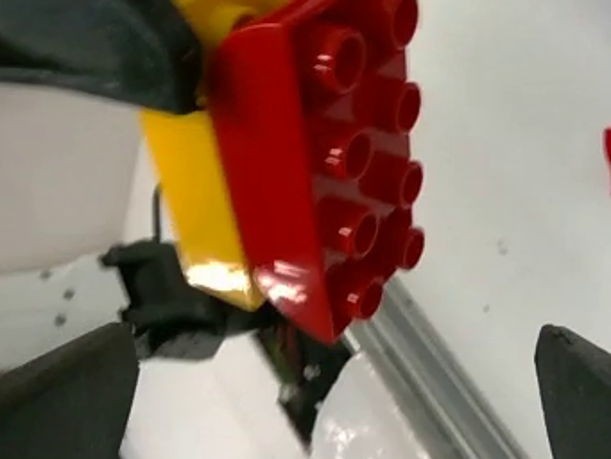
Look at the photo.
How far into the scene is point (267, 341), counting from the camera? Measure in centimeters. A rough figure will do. I'd say 64 centimeters.
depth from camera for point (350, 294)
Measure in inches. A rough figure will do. Roughly 5 inches.
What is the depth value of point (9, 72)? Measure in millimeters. I'd say 121 millimeters.
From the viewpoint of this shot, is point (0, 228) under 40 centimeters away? No.
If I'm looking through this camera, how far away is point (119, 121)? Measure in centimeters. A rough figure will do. That's 78 centimeters.
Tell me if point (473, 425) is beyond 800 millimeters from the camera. No.
